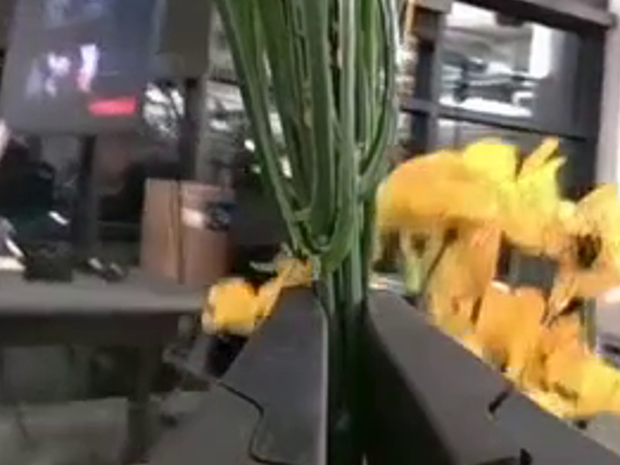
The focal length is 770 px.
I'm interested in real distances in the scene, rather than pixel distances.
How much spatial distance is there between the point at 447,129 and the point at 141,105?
135.19 inches

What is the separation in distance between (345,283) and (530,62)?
15.334 feet

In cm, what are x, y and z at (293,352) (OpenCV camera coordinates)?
(-0.2, 1.3, 8.4)

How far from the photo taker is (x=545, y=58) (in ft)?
14.916

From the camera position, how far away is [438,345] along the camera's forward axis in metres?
0.087

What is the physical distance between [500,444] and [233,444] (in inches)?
0.87

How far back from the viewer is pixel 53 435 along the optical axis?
3.078m

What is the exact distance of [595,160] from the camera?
4804 mm

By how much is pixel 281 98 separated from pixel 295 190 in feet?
0.039

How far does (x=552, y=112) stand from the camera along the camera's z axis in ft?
15.078

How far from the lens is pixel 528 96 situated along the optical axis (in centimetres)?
448.3

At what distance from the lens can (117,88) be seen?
0.952 meters

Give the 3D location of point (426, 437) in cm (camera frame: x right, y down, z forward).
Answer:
(1.1, 1.9, 7.2)

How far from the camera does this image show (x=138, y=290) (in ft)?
3.381

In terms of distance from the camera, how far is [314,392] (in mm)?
74

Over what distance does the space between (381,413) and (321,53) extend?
0.043 meters

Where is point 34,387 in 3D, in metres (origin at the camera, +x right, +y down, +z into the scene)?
(-1.212, 0.681, 3.394)
